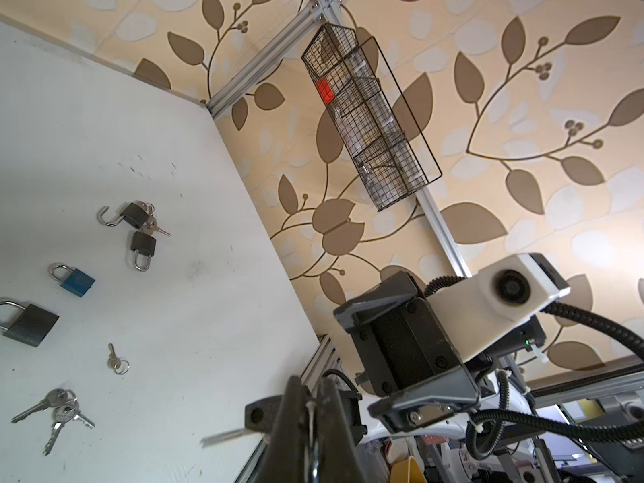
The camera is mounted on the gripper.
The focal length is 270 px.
Question: For this image, determine the depth of pixel 82,199. [millimeters] Reply in plain English.
Answer: Seen from the camera, pixel 82,199 lies at a depth of 365 mm.

Question: As seen in the photo, which lies farther from the camera: pixel 135,170 or pixel 78,318? Reply in plain English.
Answer: Of the pair pixel 135,170 and pixel 78,318, the one farther out is pixel 135,170.

Question: Estimate depth: pixel 173,266. [millimeters] Reply in plain English.
Answer: From the viewpoint of this photo, pixel 173,266 is 445 mm away.

Question: So how far is pixel 82,199 from pixel 78,318 (millimeters)? Reply in plain English.
Answer: The vector from pixel 82,199 to pixel 78,318 has a length of 160 mm.

Question: At what distance from the camera does pixel 187,412 appear (millimeters)? Reply in plain English.
Answer: Measured from the camera, pixel 187,412 is 366 mm away.

Question: Camera-to-pixel 117,253 range (millimeters)? Reply in plain English.
Answer: The camera sees pixel 117,253 at a depth of 374 mm.

Question: Quick check: how far is pixel 117,253 from pixel 351,317 (millimeters)? Reply in plain English.
Answer: Measured in 3D, the distance from pixel 117,253 to pixel 351,317 is 368 mm.

Question: Camera distance of pixel 351,317 (millimeters)? Reply in plain English.
Answer: Pixel 351,317 lies at roughly 180 mm from the camera.

